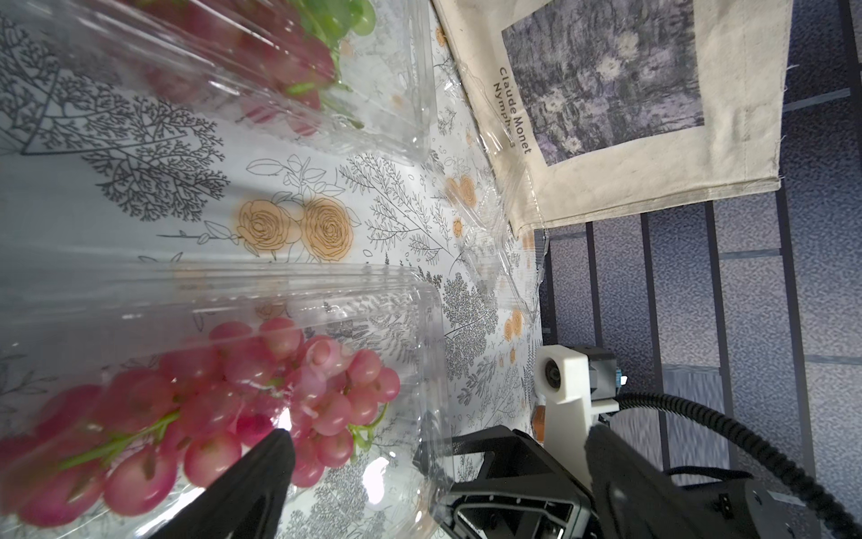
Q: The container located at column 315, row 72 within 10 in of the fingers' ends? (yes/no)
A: yes
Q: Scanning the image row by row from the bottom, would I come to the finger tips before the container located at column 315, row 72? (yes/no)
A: yes
